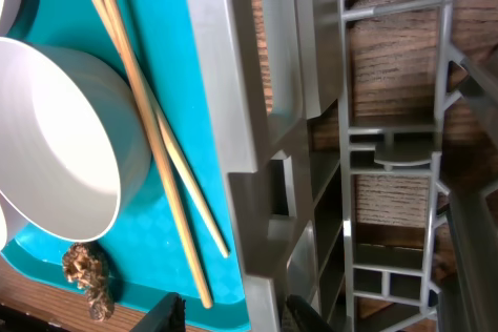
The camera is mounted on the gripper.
Along the line the hand is pointing, how far ahead of the fingertips does the chopstick at pixel (119, 36) lie, in centimeters? Answer: Roughly 11.9 cm.
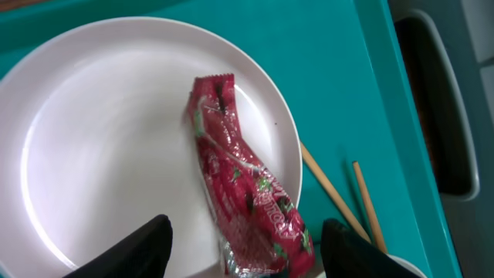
Along the line the hand is pointing, how far ahead of the fingertips does the white plate at pixel (98, 162) lie, in centimeters? Answer: Roughly 6.5 cm.
